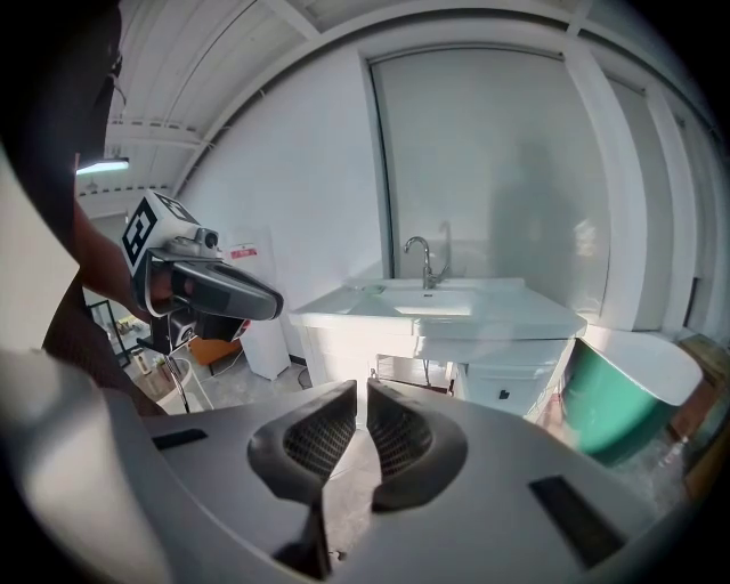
Need depth of point (264, 203) from the camera. (in inches) Answer in a sentence.
=> Point (264, 203) has a depth from the camera of 44.9 in.
Measure how far point (420, 246) and point (390, 283) are from each other. (in inches) Answer in a sentence.
=> Point (390, 283) lies at a distance from point (420, 246) of about 11.1 in.
How far away does point (225, 353) sit from the point where this was shot? (in inches) Answer in a sentence.
=> The z-distance from the camera to point (225, 353) is 57.0 in.
